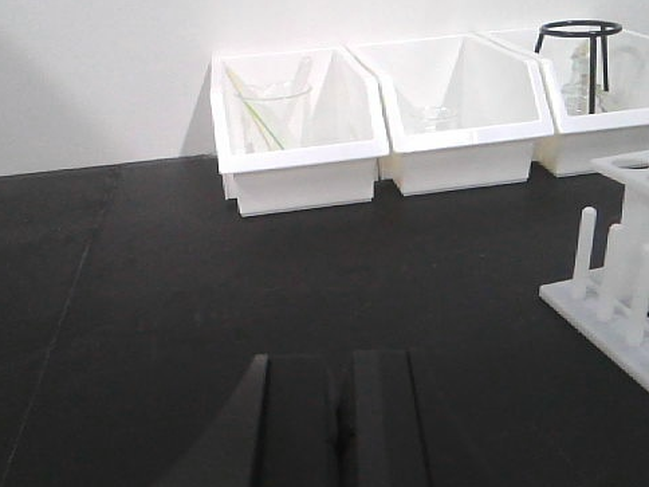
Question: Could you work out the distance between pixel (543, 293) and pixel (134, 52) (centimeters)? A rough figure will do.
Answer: Roughly 54 cm in a straight line.

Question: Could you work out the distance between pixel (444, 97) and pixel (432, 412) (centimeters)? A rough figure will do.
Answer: Roughly 78 cm in a straight line.

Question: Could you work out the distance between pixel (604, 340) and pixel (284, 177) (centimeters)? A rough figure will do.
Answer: Roughly 32 cm in a straight line.

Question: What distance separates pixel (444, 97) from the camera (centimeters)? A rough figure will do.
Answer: Roughly 84 cm.

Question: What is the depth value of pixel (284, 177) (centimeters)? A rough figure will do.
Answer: 62 cm from the camera.

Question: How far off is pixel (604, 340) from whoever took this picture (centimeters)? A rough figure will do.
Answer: That's 42 cm.

